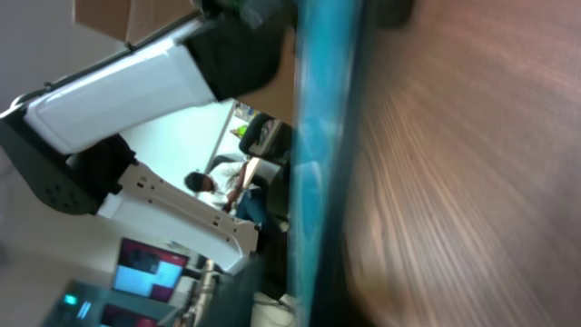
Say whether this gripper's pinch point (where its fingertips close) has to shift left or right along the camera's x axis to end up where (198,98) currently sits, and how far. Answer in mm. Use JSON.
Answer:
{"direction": "left", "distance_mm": 72}

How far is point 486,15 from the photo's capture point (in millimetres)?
384

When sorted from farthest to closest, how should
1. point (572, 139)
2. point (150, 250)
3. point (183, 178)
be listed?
point (183, 178)
point (150, 250)
point (572, 139)

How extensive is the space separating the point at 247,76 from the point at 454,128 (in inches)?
10.82

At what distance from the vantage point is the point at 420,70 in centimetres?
47.8

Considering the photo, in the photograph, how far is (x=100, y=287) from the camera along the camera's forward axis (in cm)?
322.2

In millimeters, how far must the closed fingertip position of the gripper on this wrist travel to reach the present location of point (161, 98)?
201

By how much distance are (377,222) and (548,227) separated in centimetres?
22.0

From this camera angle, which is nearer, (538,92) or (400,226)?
(538,92)

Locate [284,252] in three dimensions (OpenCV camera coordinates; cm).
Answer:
(-0.5, 13.7, 44.8)

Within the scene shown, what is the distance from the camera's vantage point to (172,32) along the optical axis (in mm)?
224

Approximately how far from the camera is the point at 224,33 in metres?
0.203

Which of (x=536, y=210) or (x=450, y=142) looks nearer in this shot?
(x=536, y=210)

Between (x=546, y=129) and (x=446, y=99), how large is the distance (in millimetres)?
146

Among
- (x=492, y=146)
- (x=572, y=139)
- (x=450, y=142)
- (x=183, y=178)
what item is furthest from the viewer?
(x=183, y=178)

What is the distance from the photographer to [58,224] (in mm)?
2908

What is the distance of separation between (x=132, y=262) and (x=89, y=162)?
1372mm

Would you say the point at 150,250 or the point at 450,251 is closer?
the point at 450,251

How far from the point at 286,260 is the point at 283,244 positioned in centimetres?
2.4

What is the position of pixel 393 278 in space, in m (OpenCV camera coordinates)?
(0.131, 0.144, 0.364)

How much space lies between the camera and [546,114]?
0.871 ft

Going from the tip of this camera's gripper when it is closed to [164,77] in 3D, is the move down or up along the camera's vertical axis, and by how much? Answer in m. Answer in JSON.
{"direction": "up", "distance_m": 0.101}

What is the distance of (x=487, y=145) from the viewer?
1.018 ft

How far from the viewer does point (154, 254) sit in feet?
4.777

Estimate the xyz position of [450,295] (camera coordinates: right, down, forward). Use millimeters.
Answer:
(159, 130, 284)

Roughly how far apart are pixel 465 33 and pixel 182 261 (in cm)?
152.4

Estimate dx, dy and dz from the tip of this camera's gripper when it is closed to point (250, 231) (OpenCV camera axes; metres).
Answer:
(-0.054, 0.064, 0.332)
